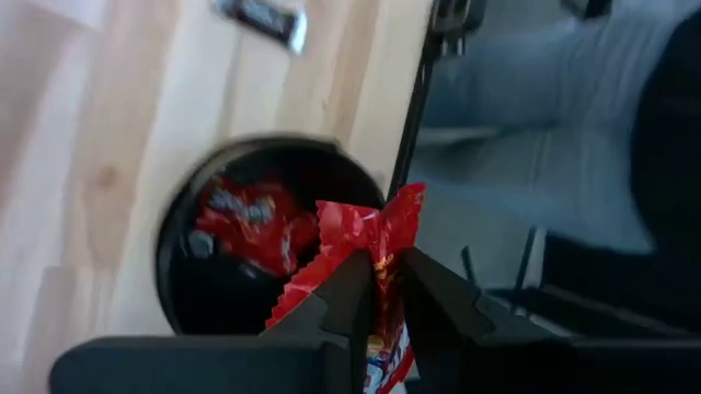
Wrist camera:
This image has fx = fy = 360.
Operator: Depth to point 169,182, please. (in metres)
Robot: ~0.274 metres
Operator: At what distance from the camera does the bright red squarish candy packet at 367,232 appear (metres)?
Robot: ~0.109 metres
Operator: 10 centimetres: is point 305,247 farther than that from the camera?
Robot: yes
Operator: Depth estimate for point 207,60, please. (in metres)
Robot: ~0.276 metres
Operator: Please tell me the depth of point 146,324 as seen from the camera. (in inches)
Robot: ~11.0 inches
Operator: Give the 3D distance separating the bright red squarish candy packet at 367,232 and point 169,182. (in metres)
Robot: ~0.222 metres
